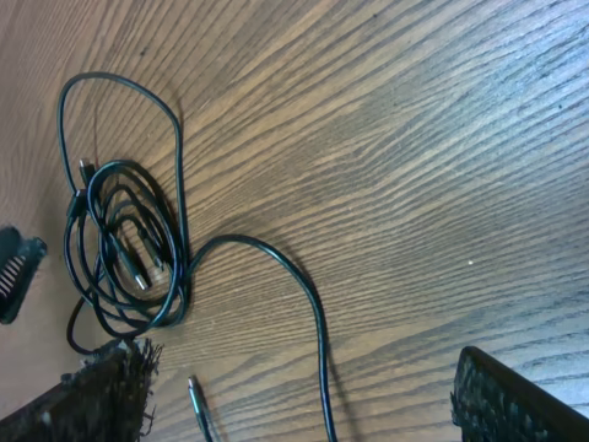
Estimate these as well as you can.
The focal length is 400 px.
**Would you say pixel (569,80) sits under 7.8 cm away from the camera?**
No.

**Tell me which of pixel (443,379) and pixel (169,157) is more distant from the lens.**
Pixel (169,157).

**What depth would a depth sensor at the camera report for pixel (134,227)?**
33.7 cm.

